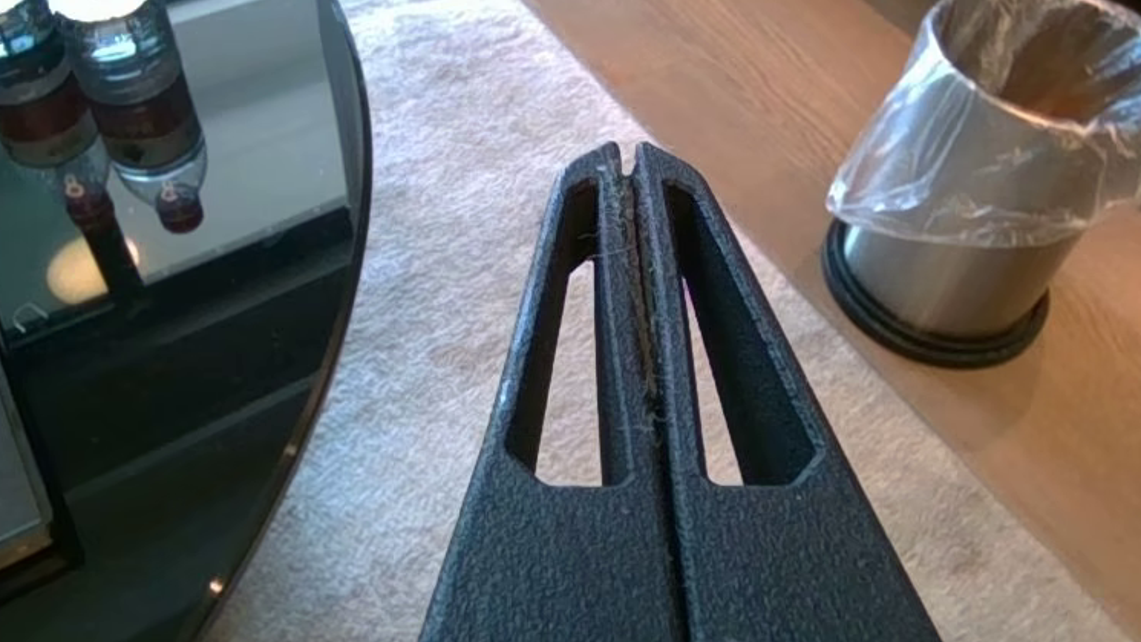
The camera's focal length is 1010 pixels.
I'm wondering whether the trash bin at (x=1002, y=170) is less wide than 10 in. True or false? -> True
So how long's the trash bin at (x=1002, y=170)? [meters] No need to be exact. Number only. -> 0.37
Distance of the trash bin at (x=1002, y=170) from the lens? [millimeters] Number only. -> 779
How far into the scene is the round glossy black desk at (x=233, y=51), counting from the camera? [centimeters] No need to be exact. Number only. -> 55
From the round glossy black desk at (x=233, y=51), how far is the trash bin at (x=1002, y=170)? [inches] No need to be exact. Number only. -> 23
